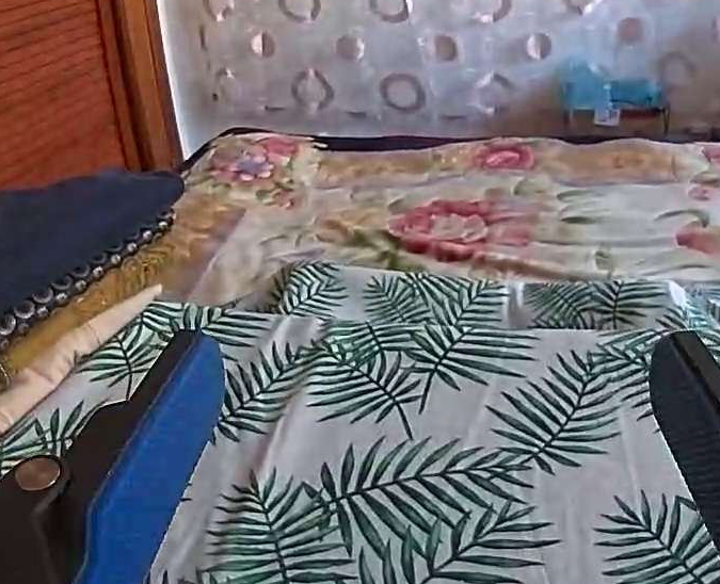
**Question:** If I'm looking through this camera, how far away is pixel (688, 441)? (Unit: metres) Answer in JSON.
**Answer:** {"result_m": 0.101}

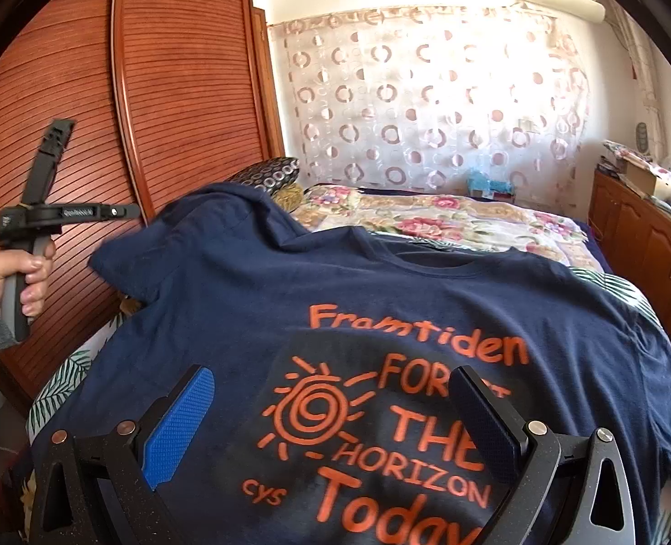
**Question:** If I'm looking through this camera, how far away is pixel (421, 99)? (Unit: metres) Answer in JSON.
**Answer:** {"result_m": 1.579}

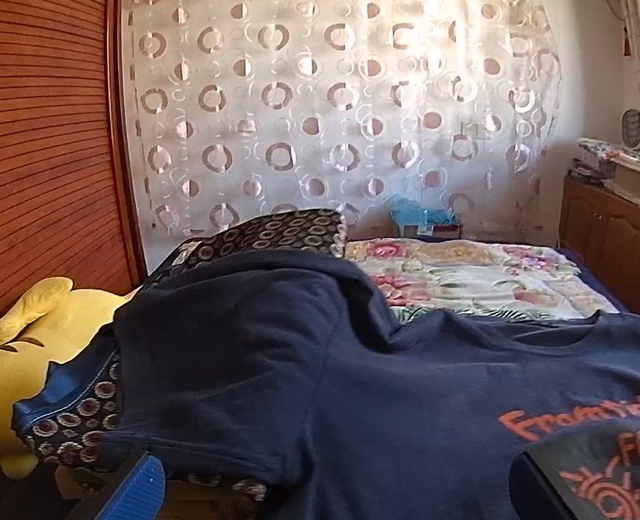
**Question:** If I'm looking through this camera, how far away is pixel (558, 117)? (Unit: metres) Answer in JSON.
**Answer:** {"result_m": 1.837}

